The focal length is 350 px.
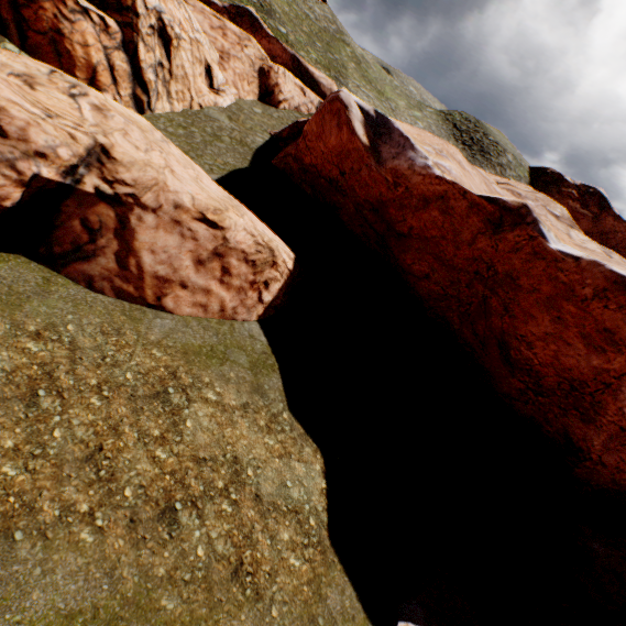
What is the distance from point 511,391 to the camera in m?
16.0

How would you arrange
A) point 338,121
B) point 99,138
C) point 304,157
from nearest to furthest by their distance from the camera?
point 99,138, point 338,121, point 304,157

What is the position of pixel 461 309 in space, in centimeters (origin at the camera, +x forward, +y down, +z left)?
(1712, -12, -704)

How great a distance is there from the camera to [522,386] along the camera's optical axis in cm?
1537

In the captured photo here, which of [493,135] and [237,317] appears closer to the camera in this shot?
[237,317]

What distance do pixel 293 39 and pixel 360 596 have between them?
51.2m

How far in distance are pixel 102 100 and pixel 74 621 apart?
15143 millimetres

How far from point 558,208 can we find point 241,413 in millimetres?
23581

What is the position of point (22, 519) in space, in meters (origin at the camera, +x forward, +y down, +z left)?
(6.63, 4.12, 5.79)

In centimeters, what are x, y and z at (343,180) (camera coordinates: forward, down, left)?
(1930, -706, -159)

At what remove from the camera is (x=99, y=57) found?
1655cm

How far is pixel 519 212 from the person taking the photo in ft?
45.1

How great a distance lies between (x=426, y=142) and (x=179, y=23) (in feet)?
50.7

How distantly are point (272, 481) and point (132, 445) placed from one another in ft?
12.4

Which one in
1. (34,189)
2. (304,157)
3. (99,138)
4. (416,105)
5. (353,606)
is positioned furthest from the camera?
(416,105)

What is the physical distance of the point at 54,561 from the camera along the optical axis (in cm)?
649

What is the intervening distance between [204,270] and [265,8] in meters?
45.5

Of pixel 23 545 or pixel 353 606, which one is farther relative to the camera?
pixel 353 606

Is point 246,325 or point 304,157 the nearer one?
point 246,325

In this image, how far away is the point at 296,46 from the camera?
4093 cm

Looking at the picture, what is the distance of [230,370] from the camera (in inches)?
442

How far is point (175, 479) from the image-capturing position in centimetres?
844

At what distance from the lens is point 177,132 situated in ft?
63.5
